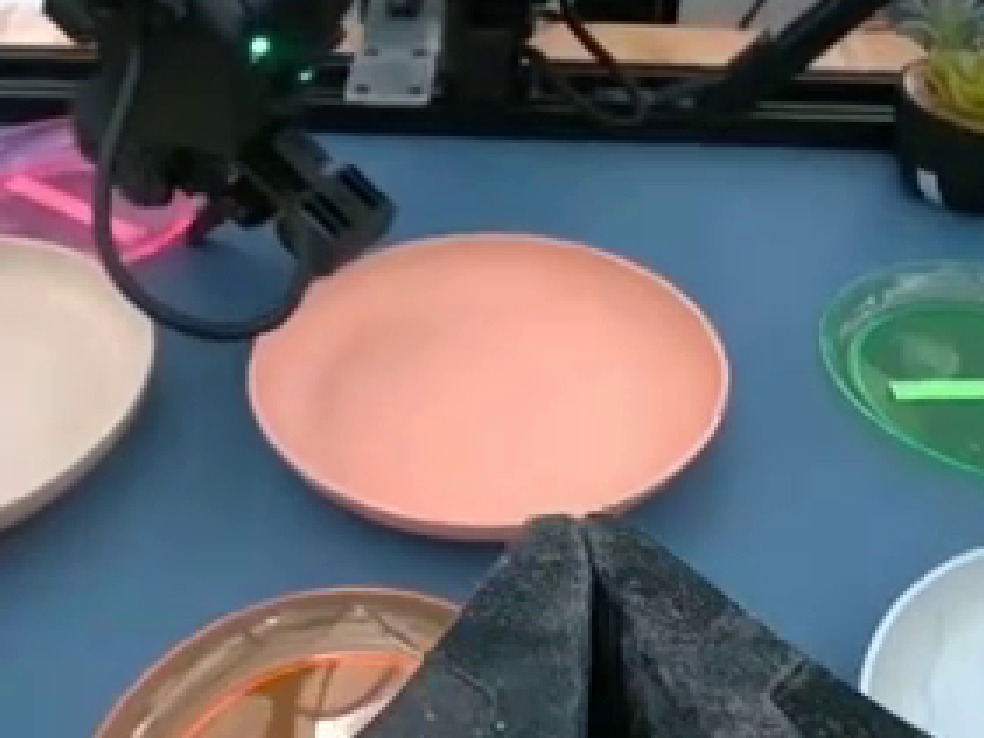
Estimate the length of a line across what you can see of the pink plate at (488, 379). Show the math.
True span ≈ 19.4 cm
Edges: (250, 388), (726, 388)
Span in the image = 726 - 250 = 476 px
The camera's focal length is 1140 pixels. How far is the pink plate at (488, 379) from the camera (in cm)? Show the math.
Distance = focal length · true span / span in the image = 1140 · 19.4 / 476 = 46.5 cm
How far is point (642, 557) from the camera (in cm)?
9.5
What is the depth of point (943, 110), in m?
0.597
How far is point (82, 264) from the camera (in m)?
0.514
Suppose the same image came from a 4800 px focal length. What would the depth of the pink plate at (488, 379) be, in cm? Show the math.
Distance = focal length · true span / span in the image = 4800 · 19.4 / 476 = 195.6 cm
